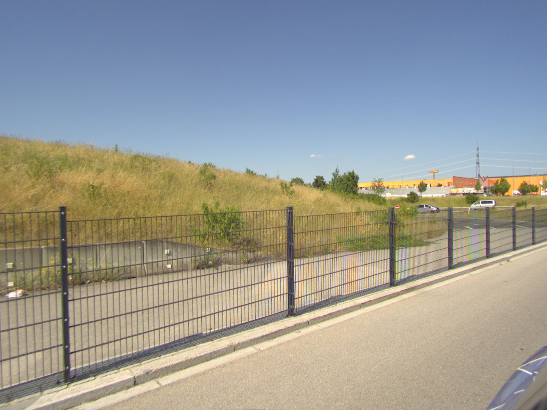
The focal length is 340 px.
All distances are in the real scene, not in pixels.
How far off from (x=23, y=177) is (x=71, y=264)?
8411 mm

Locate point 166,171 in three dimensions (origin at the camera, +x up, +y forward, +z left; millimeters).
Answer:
(1835, 19062, 6117)

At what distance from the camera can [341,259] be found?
10.1 meters

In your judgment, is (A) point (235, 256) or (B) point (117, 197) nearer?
(A) point (235, 256)

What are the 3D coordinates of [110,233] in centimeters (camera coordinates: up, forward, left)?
(-91, 1099, 541)

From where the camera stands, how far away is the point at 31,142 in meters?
20.3

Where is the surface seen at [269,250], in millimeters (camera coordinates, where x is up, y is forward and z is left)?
(-1394, 10735, 127)

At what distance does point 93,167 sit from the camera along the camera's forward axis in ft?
50.3

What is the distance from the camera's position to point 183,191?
1761cm

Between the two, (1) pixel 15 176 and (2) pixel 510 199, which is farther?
(2) pixel 510 199

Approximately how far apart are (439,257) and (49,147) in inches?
751

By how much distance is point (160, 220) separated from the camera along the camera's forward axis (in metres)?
12.7

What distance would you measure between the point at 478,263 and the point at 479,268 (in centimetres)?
34

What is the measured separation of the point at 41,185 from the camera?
11.9 m

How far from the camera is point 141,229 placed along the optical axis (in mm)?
11948

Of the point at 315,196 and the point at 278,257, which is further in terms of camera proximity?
the point at 315,196

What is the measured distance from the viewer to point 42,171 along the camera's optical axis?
12557 millimetres

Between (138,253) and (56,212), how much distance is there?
4880 millimetres

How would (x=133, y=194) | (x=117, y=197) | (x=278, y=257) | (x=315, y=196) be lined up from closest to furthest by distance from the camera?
(x=278, y=257)
(x=117, y=197)
(x=133, y=194)
(x=315, y=196)

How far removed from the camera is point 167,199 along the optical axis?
1409 cm

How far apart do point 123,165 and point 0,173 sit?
8756mm

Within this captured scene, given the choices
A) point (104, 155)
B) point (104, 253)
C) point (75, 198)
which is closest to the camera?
point (104, 253)

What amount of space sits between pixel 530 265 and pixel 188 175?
17.6m
